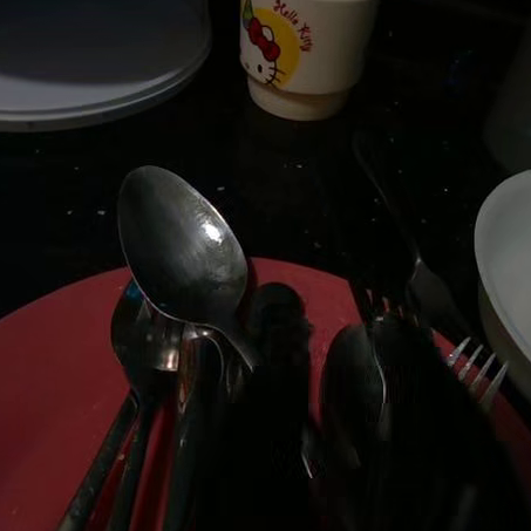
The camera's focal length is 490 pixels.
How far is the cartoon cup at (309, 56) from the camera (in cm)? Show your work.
Physical size ~ 7.7 cm
Endpoints: (240, 56), (363, 56)
Size in pixels = 363 - 240 = 123 px
Depth = focal length * physical size / size in pixels = 490 * 7.7 / 123 = 30.7 cm
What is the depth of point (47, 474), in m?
0.145
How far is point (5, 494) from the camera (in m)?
0.139
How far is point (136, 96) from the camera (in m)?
0.291
